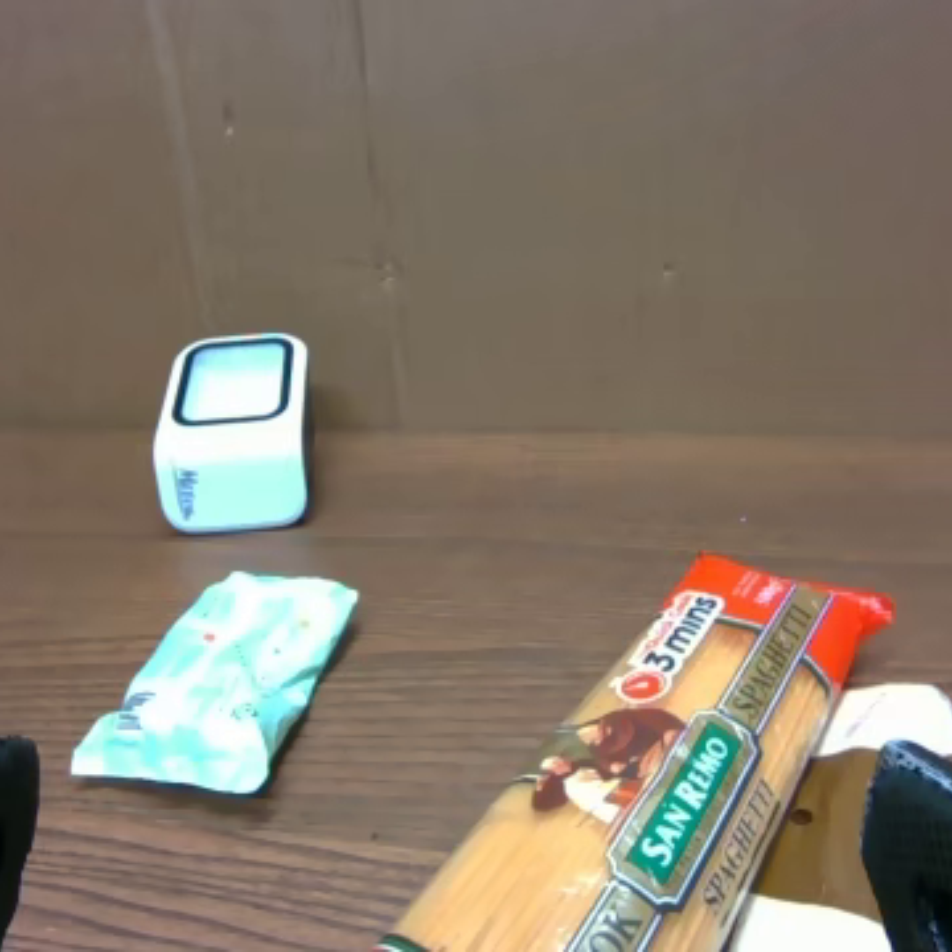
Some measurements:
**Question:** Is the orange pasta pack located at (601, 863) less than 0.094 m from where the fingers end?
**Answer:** no

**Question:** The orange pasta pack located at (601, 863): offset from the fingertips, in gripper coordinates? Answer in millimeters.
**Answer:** Measured from the fingertips in the end effector's frame, the orange pasta pack located at (601, 863) lies 47 mm to the right, 144 mm down and 115 mm forward.

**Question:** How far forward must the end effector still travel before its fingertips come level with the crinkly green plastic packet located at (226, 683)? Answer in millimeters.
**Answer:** The crinkly green plastic packet located at (226, 683) is 214 mm ahead.

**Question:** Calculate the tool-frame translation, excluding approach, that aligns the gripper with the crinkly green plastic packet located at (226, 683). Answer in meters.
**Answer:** To center the crinkly green plastic packet located at (226, 683) on the tool axis, the gripper moves 0.092 m to the left and 0.156 m down.

